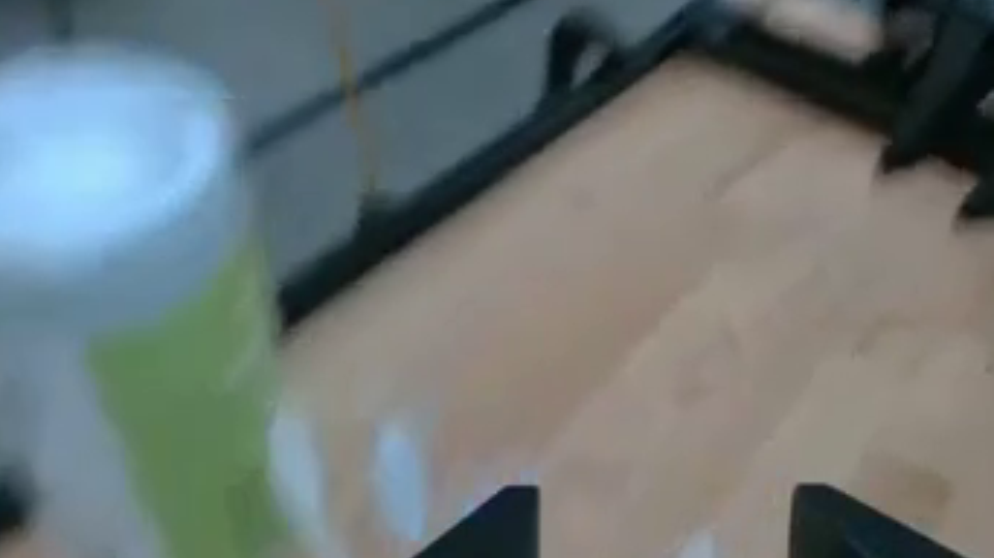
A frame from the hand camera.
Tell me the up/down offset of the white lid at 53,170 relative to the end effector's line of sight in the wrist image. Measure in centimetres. up: 1.1
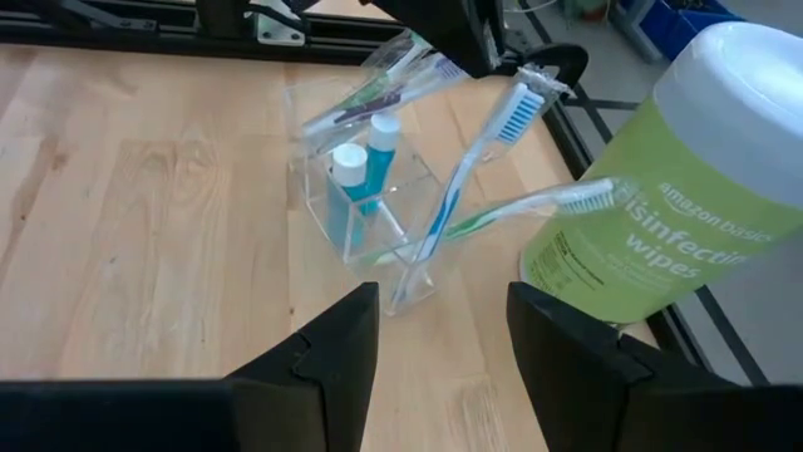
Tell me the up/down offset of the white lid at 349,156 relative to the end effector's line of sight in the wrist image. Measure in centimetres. up: 0.6
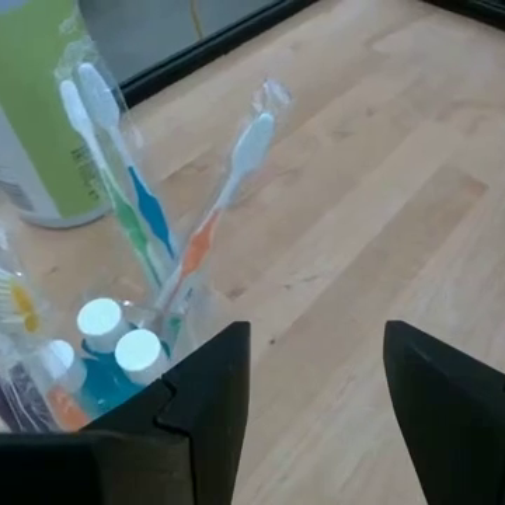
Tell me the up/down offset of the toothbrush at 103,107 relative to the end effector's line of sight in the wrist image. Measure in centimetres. up: 4.8
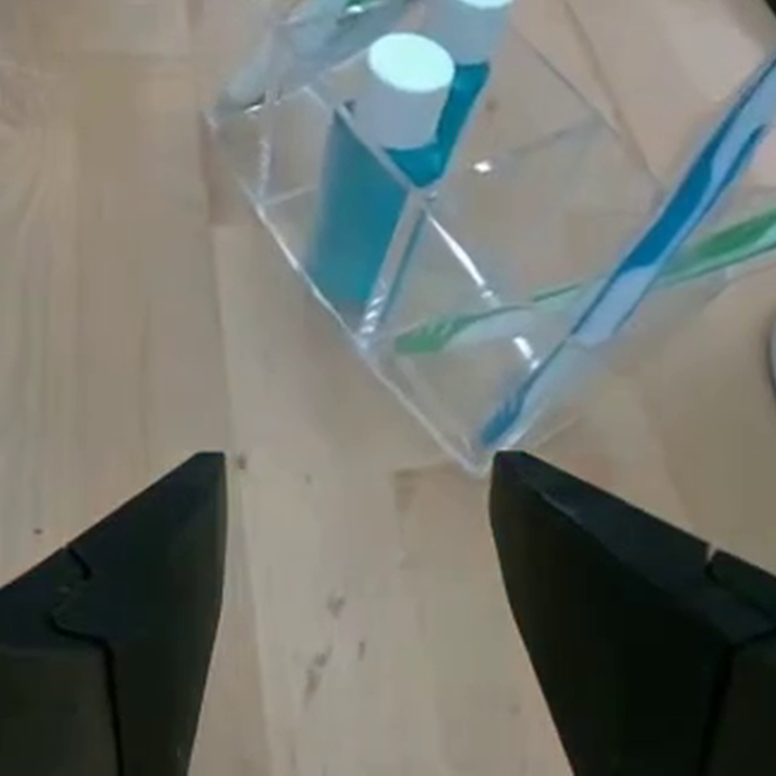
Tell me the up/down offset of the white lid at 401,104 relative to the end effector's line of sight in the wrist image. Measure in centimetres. up: 4.5
